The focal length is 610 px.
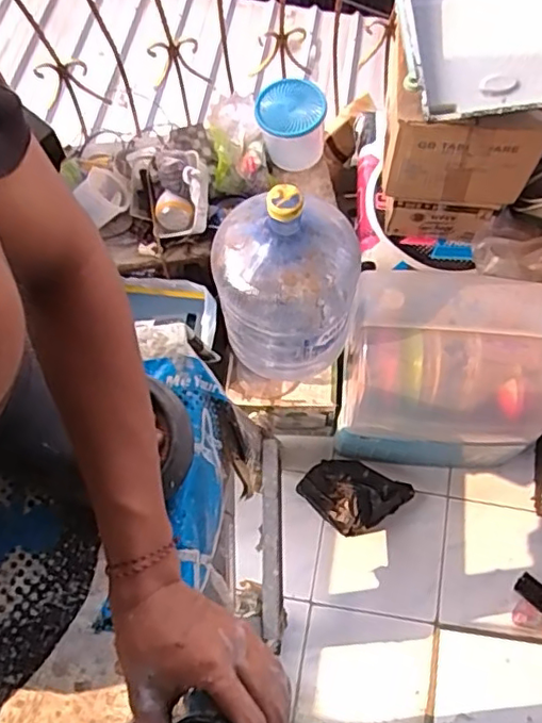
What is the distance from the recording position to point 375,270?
1.30 metres

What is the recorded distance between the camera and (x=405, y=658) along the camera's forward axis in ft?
4.52

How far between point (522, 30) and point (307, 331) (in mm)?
661

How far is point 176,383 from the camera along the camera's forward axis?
58.2 cm

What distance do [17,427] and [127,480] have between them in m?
0.15

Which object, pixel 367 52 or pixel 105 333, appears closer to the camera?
pixel 105 333

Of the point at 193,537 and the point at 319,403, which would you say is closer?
the point at 193,537

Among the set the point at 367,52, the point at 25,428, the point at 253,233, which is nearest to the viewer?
the point at 25,428

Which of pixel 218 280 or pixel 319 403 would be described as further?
pixel 319 403

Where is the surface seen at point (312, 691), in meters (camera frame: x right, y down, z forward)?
(0.094, 0.740, 1.359)

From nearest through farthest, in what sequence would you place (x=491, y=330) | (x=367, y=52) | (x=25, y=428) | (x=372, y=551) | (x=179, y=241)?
(x=25, y=428) < (x=491, y=330) < (x=179, y=241) < (x=372, y=551) < (x=367, y=52)

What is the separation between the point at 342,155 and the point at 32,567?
137.1 cm

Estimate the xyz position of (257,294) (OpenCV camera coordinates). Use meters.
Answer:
(-0.022, -0.112, 1.028)

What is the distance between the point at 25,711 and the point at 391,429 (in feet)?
3.09

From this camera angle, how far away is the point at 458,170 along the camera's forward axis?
1145 millimetres

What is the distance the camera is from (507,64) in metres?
0.97

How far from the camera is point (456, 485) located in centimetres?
150.1

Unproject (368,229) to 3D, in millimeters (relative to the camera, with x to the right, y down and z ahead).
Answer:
(223, -299, 1379)

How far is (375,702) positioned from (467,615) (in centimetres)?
28.7

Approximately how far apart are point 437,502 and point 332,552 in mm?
287

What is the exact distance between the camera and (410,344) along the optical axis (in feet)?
3.84

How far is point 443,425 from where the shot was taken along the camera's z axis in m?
1.27

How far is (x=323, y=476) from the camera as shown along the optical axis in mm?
1487
